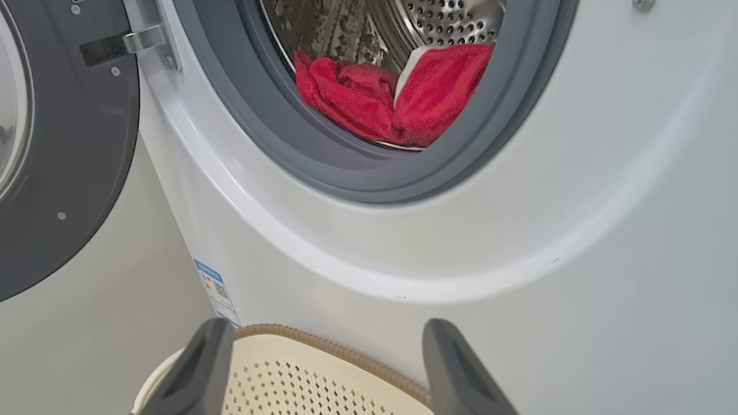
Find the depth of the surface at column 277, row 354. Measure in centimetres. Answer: Around 49.3 centimetres.
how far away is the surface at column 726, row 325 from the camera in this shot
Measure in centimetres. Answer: Maybe 22.7 centimetres.
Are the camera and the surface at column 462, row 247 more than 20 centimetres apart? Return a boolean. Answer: True
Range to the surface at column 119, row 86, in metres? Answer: Somewhere near 0.418 metres.
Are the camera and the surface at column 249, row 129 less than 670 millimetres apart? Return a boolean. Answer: True
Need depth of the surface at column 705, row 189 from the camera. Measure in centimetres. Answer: It's 20.9 centimetres away.
